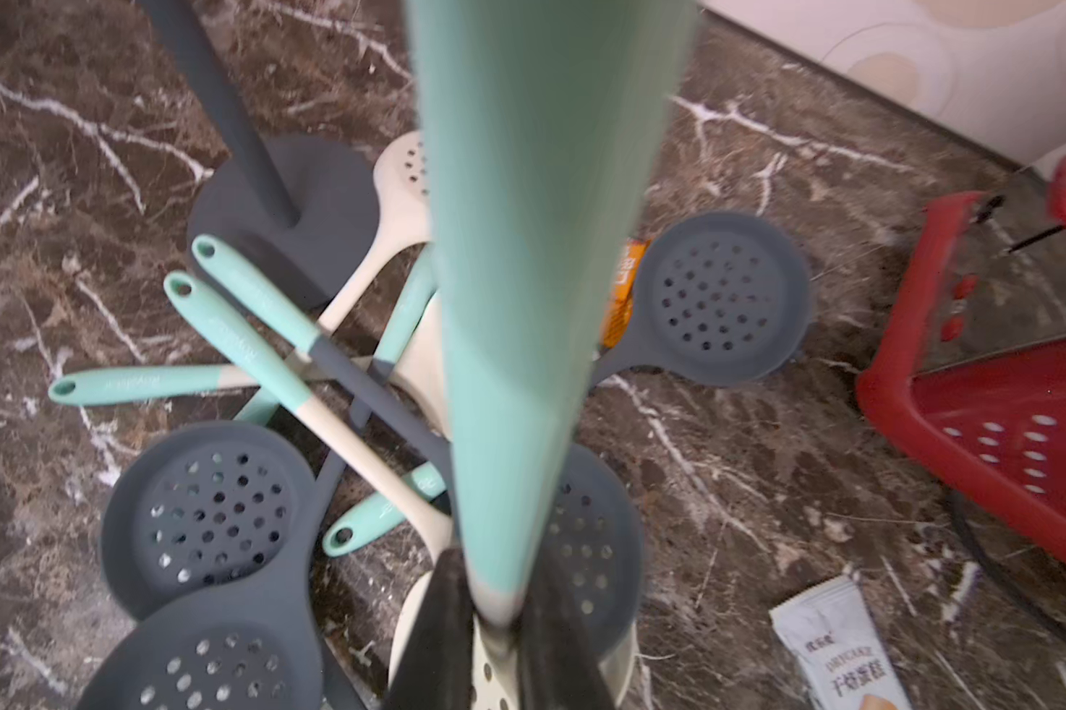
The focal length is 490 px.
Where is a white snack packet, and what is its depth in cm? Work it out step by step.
Location: (825, 628)
Edges: (810, 684), (884, 651)
Size in pixels = sqrt((884 - 810)^2 + (684 - 651)^2) = 81 px
Real size ≈ 4.4 cm
Distance from the camera = focal length * real size / size in pixels = 490 * 4.4 / 81 = 26.6 cm
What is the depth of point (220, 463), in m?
0.264
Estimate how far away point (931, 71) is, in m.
0.402
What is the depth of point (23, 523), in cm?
28.3
